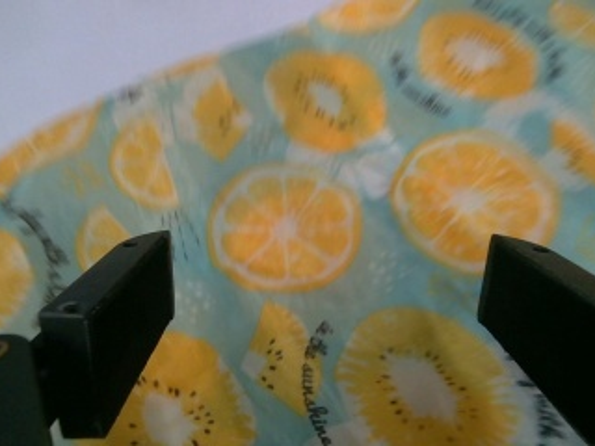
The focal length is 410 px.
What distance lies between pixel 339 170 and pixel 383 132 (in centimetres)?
2.4

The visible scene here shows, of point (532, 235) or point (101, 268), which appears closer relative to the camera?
point (101, 268)

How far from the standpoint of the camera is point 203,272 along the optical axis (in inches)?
5.17

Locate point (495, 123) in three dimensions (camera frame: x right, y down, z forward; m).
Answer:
(0.074, -0.037, 0.152)

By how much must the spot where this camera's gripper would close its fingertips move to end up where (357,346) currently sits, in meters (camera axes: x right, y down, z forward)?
(0.012, 0.030, 0.007)

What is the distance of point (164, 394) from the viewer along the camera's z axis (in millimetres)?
115

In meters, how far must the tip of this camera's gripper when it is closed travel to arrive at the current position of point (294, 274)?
0.02

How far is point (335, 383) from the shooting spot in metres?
0.12

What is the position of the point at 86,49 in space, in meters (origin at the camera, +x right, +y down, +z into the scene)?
(-0.098, -0.081, 0.184)

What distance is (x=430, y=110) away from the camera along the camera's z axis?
157 millimetres

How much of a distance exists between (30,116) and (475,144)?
0.18 metres

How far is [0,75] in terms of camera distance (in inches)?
7.02

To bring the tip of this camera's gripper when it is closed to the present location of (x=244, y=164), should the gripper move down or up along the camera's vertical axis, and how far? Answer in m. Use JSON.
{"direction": "up", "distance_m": 0.028}

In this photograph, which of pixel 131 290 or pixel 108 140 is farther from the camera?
pixel 108 140

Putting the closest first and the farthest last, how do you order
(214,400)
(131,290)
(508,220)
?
1. (131,290)
2. (214,400)
3. (508,220)

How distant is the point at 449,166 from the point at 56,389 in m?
0.13

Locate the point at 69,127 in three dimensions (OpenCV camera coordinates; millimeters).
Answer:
(-92, -39, 160)

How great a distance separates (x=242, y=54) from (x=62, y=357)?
0.15m

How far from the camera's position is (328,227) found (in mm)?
137

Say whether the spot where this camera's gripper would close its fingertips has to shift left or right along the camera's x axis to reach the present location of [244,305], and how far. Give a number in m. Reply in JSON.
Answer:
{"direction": "left", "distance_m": 0.022}

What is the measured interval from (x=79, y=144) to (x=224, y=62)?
69mm

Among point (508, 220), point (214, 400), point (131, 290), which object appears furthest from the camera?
point (508, 220)

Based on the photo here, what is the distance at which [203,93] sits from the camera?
0.17 m

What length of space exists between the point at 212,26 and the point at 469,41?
114 mm

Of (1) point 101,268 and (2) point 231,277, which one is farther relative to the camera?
(2) point 231,277

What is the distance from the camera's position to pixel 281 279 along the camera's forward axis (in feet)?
0.42

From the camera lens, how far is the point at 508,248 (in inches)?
3.34
